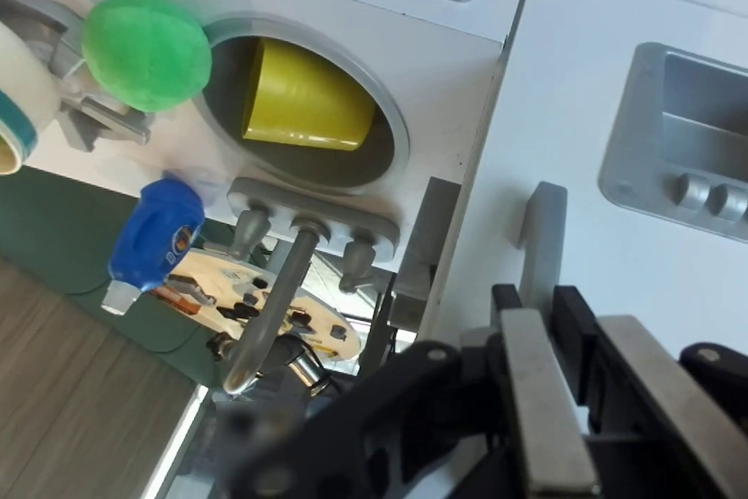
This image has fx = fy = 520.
1. how long the blue bottle at (157, 234) is?
~133 mm
2. I want to know how far the yellow cup at (308, 98) is from the blue bottle at (157, 234).
~220 mm
3. What's the depth to the blue bottle at (157, 234)?
~463 mm
